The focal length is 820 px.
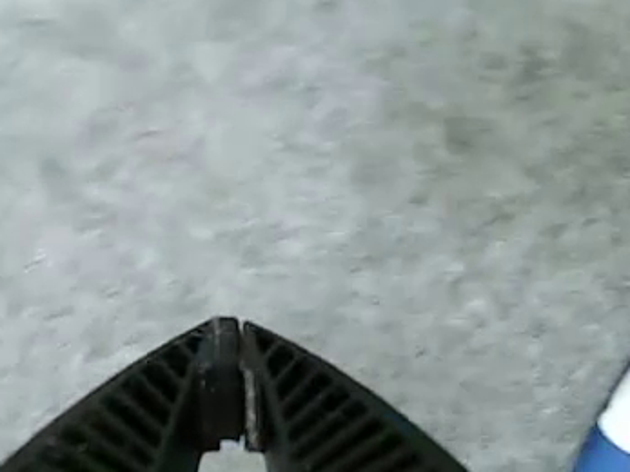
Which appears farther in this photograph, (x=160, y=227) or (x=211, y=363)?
(x=160, y=227)

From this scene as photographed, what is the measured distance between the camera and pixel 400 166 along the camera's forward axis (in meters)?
0.171

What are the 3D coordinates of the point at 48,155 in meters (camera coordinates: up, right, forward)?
(0.017, -0.055, 0.166)

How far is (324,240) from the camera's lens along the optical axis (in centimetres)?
17.8

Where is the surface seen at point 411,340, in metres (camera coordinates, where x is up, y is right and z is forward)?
(-0.024, 0.022, 0.190)

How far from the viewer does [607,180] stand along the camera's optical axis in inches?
6.89

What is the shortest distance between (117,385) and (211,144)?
0.069 meters

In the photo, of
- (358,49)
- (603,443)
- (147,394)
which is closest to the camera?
(147,394)

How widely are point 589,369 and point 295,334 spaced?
2.69 inches

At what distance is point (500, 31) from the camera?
161 mm

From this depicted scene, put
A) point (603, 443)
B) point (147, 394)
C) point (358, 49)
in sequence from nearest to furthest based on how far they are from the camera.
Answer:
1. point (147, 394)
2. point (358, 49)
3. point (603, 443)

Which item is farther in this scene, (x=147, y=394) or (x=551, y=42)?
(x=551, y=42)

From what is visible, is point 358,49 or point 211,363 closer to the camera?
point 211,363

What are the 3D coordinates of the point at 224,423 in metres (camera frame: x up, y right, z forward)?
(-0.027, -0.013, 0.121)

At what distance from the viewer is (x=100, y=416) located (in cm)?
10.5

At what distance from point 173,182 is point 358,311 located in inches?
1.99

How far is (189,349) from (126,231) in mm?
57

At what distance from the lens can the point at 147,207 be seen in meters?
0.173

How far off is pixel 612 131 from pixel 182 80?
8.7 centimetres

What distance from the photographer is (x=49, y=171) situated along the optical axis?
0.551 ft

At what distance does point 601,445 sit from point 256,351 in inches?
4.49

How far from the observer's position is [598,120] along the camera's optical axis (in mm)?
169

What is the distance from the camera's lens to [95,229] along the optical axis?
0.571 ft
